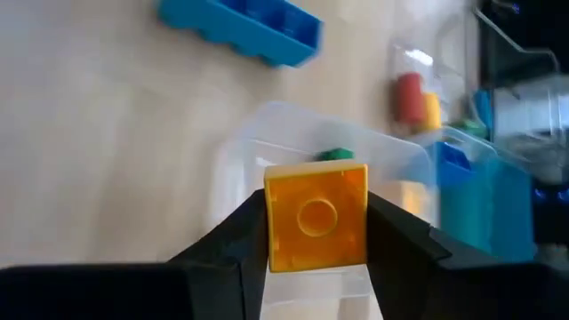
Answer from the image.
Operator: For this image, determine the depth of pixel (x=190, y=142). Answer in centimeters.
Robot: About 23.7 centimeters
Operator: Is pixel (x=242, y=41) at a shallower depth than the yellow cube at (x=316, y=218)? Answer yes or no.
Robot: No
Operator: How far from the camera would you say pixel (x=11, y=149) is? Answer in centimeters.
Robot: About 17.7 centimeters
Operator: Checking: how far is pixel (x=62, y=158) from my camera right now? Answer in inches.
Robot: About 7.5 inches
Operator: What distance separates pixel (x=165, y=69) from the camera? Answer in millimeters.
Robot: About 232 millimeters
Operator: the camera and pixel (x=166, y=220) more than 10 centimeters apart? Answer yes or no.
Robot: Yes
